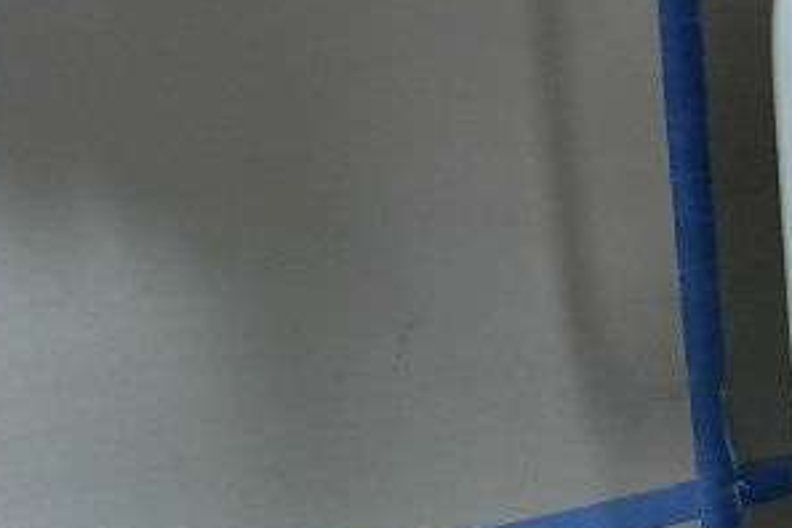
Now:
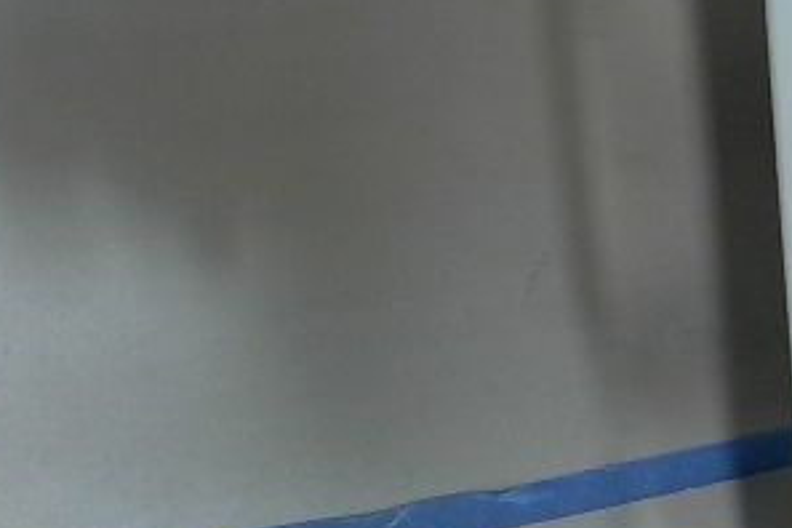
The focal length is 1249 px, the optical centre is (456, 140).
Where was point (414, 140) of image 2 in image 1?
[279, 207]
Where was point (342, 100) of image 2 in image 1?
[205, 168]
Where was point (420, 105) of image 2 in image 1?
[284, 172]
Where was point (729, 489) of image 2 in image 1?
out of view
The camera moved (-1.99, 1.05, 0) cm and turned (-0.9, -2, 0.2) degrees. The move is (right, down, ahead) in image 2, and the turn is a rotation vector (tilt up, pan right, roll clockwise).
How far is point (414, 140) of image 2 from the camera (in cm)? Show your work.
Same point in image 1: (279, 207)
Lens distortion: small
With the camera's turn undone = (279, 207) rotated by (0.9, 2, -0.2) degrees = (324, 188)
Parallax in x = 324 - 414 = -90 px
Pixels from centre = 324 - 456 = -132 px
Depth = (focal length * move right - pixels from centre * move ahead) / parallax = (1249 * (-1.99) - (-132) * 0) / (-90) = (-2485.51 - 0) / (-90) = -2485.51 / (-90) = 27.6 cm
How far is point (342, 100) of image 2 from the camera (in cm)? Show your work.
Same point in image 1: (205, 168)
Lens distortion: small
With the camera's turn undone = (205, 168) rotated by (0.9, 2, -0.2) degrees = (250, 149)
Parallax in x = 250 - 342 = -92 px
Pixels from centre = 250 - 456 = -206 px
Depth = (focal length * move right - pixels from centre * move ahead) / parallax = (1249 * (-1.99) - (-206) * 0) / (-92) = (-2485.51 - 0) / (-92) = -2485.51 / (-92) = 27.0 cm
